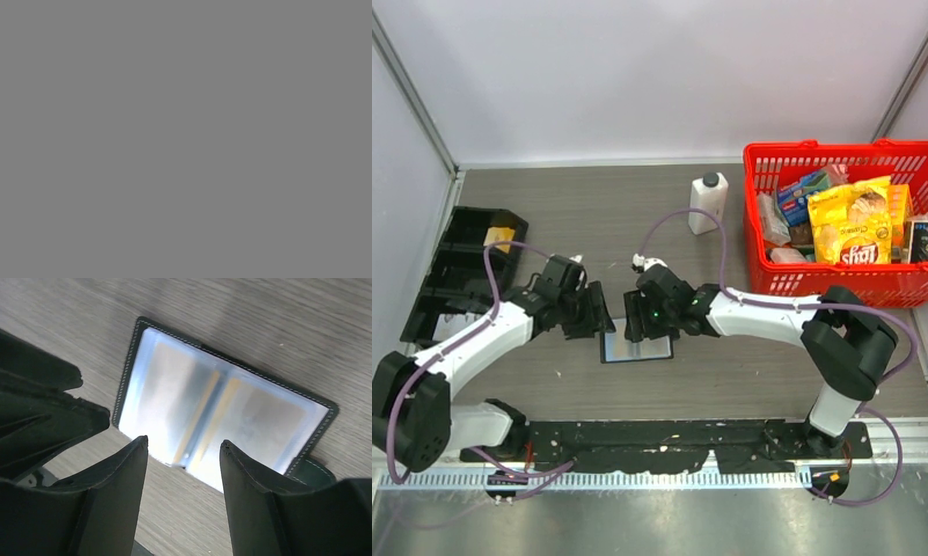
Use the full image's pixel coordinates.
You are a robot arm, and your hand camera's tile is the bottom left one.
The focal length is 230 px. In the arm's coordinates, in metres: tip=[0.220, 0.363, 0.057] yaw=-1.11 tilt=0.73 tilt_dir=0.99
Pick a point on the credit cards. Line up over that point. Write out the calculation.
Credit cards: pixel (169, 394)
Going straight down, the gripper lands at: (200, 430)
Offset right in the image ≈ -0.026 m
Offset up in the image ≈ 0.026 m
Image right, in the arm's axes = (cos(yaw), sin(yaw)) = (cos(-1.11), sin(-1.11)) = (0.445, -0.896)
Image up, in the arm's axes = (-sin(yaw), cos(yaw)) = (0.896, 0.445)
Move = offset right * image right + offset up * image up = -0.026 * (0.445, -0.896) + 0.026 * (0.896, 0.445) = (0.012, 0.035) m
New position = tip + move = (0.220, 0.363) + (0.012, 0.035) = (0.232, 0.398) m
Distance to move = sqrt(0.012^2 + 0.035^2) = 0.037 m
Lined up to begin with (within 0.02 m)? 0.037 >= 0.02, so no
